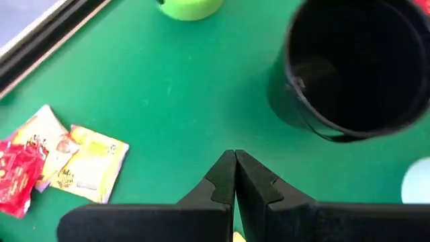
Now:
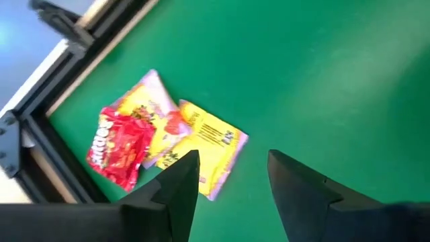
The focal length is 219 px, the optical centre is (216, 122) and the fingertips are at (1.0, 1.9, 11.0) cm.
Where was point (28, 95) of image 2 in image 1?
out of view
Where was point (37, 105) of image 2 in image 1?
out of view
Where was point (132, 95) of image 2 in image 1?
[26, 127]
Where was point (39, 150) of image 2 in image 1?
out of view
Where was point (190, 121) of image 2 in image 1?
[79, 140]
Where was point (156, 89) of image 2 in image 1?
[48, 119]
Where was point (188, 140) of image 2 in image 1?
[78, 157]
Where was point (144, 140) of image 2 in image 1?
[37, 163]
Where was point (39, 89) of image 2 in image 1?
out of view
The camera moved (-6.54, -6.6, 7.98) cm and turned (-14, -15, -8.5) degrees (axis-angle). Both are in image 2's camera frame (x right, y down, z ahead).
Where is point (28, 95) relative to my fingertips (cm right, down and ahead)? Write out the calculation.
Match in image 1: out of view, so can't triangulate
Depth ≈ 24.4 cm
Right of the camera ≈ -21.3 cm
Down from the camera ≈ -3.1 cm
From the fingertips = (right, down, depth) − fingertips = (-21.3, -3.1, 24.4) − (1.0, 1.9, 11.0) = (-22.3, -5.0, 13.4) cm
Between the fingers? no
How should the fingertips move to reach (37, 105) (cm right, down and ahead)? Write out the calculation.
Match in image 1: out of view, so can't triangulate
Depth ≈ 24.8 cm
Right of the camera ≈ -20.6 cm
Down from the camera ≈ -1.9 cm
From the fingertips = (right, down, depth) − fingertips = (-20.6, -1.9, 24.8) − (1.0, 1.9, 11.0) = (-21.6, -3.8, 13.8) cm
Between the fingers? no
